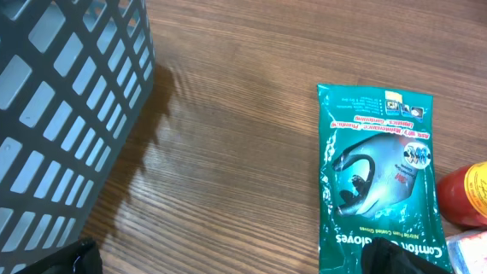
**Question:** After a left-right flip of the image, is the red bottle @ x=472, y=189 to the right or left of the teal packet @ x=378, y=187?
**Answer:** left

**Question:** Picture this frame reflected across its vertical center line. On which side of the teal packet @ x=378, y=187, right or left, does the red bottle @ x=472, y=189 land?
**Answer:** left

